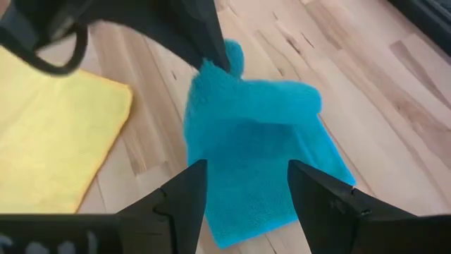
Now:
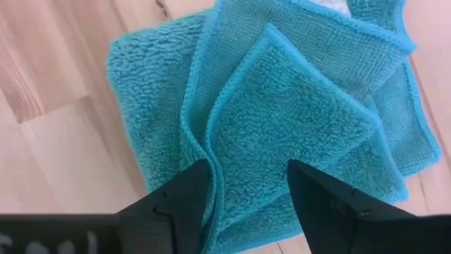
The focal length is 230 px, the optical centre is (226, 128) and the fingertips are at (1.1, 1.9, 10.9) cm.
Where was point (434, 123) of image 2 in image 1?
[349, 161]
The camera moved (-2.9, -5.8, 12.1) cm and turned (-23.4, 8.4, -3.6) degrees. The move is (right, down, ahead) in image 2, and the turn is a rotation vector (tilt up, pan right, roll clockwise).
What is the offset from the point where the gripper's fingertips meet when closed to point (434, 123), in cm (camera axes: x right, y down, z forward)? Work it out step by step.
Match in image 1: (349, 161)
Lens distortion: small
With the camera's turn undone = (349, 161) rotated by (23.4, -8.4, 3.6) degrees = (311, 73)
Disparity in x = 311 - 434 = -123 px
Pixels from centre = 311 - 226 = 85 px
Depth = (focal length * move right - pixels from centre * move ahead) / disparity = (230 * (-2.9) - 85 * 12.1) / (-123) = (-667 - 1028.5) / (-123) = -1695.5 / (-123) = 13.8 cm
Right of the camera ≈ 12.7 cm
Down from the camera ≈ -0.3 cm
From the fingertips = (right, down, depth) - fingertips = (12.7, -0.3, 13.8) - (1.1, 1.9, 10.9) = (11.6, -2.2, 2.9) cm
Between the fingers? no
